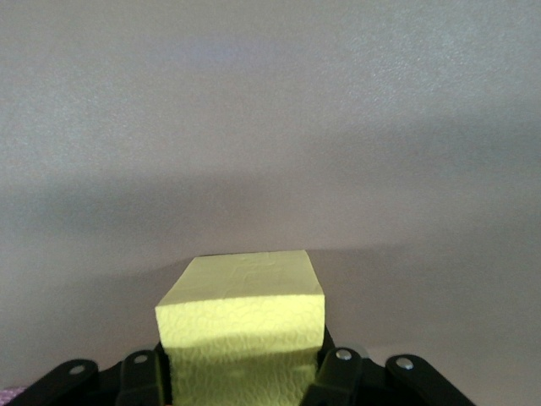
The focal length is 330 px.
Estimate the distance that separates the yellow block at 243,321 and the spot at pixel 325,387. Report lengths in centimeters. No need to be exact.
About 4 cm, straight-line.
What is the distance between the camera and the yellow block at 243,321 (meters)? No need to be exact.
0.11 m, roughly.
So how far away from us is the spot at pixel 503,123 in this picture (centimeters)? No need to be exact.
I'd say 16 cm.
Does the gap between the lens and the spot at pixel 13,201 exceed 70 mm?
Yes.
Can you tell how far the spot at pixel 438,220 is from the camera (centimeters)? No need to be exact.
That's 17 cm.
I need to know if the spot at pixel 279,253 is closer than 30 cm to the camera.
Yes.
